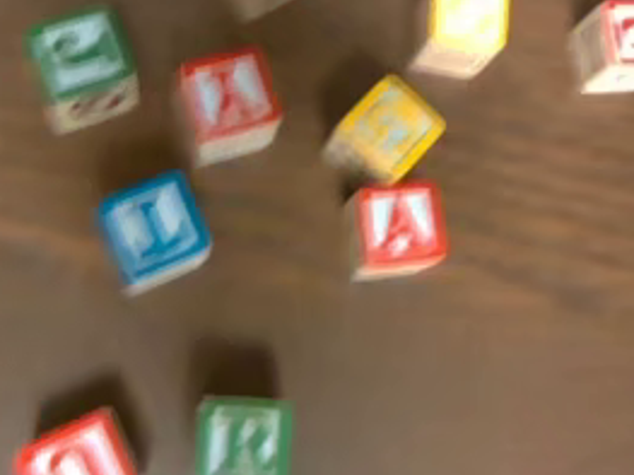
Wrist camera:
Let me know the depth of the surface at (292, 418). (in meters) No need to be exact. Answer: About 0.29 m.
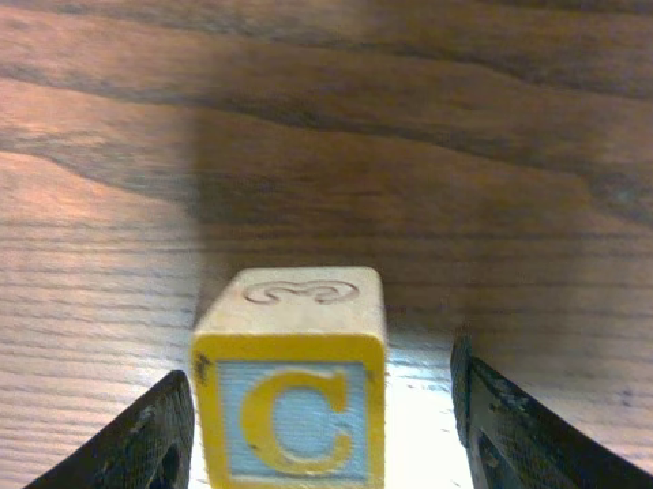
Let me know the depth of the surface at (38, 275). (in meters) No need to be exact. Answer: About 0.10 m.
